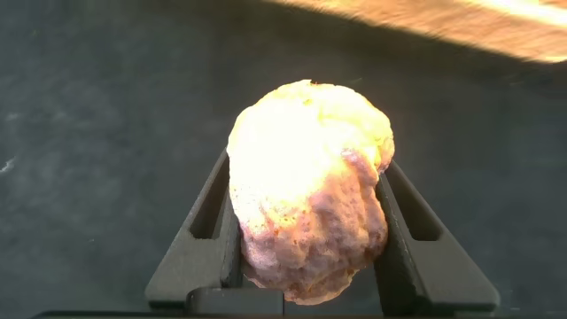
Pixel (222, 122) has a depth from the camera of 21 cm.
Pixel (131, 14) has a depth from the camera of 19 cm.
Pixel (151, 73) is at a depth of 20 cm.
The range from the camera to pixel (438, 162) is 25 cm.
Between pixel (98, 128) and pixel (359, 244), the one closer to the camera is pixel (359, 244).
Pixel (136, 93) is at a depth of 20 cm.
